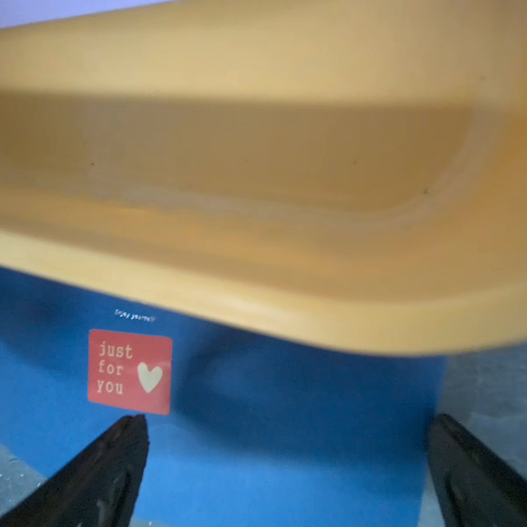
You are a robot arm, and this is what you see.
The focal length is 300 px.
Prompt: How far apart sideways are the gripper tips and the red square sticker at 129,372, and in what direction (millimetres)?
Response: With respect to the gripper tips, the lateral displacement of the red square sticker at 129,372 is 69mm to the left.

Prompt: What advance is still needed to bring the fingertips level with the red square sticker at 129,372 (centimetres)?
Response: Ignoring sideways offset, the red square sticker at 129,372 is ahead of the fingertips along the tool axis by 3.1cm.

